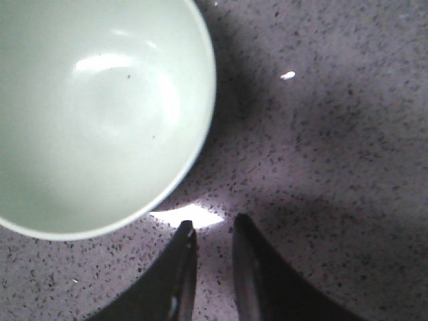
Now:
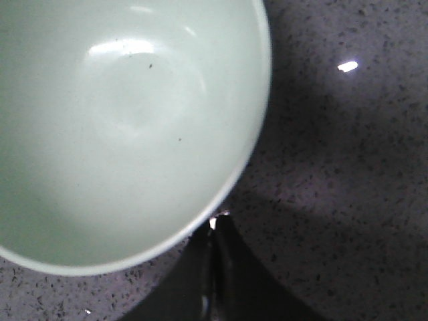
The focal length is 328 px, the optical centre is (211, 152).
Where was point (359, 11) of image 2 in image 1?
[295, 32]
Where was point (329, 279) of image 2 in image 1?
[274, 245]
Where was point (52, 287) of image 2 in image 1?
[44, 261]
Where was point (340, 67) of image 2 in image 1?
[280, 76]
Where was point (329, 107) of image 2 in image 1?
[273, 108]
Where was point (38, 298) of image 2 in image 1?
[31, 271]
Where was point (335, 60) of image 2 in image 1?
[277, 71]
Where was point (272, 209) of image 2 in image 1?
[229, 191]
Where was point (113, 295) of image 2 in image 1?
[97, 266]
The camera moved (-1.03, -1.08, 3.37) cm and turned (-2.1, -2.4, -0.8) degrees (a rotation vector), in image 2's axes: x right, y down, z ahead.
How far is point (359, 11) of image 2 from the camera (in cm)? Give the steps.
Same point in image 1: (295, 32)
Lens distortion: small
Corrected for the turn = (295, 32) rotated by (2.1, 2.4, 0.8) degrees = (313, 18)
Parallax in x = 313 - 359 = -46 px
Pixels from centre = 313 - 211 = 102 px
Depth = (focal length * move right - pixels from centre * move ahead) / parallax = (328 * (-1.03) - 102 * 3.37) / (-46) = (-337.84 - 343.74) / (-46) = -681.58 / (-46) = 14.8 cm
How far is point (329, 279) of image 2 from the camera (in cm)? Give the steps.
Same point in image 1: (274, 245)
Lens distortion: small
Corrected for the turn = (274, 245) rotated by (2.1, 2.4, 0.8) degrees = (286, 234)
Parallax in y = 234 - 279 = -45 px
Pixels from centre = 234 - 152 = 82 px
Depth = (focal length * move down - pixels from centre * move ahead) / parallax = (328 * (-1.08) - 82 * 3.37) / (-45) = (-354.24 - 276.34) / (-45) = -630.58 / (-45) = 14.0 cm
